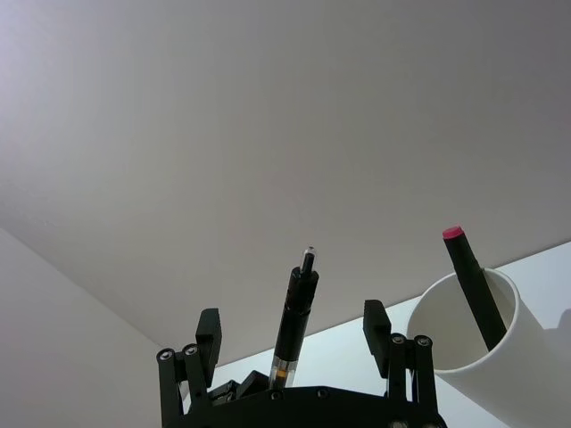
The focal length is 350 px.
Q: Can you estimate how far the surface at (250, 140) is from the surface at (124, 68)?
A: 17.0 cm.
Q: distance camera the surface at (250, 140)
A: 41.6 cm.
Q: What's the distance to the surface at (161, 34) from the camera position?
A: 36.9 cm.
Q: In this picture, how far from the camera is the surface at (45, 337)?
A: 68.3 cm.
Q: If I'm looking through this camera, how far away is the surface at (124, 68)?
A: 41.0 cm.
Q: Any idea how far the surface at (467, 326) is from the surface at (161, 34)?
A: 40.9 cm.
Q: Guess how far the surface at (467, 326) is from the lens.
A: 28.8 cm.
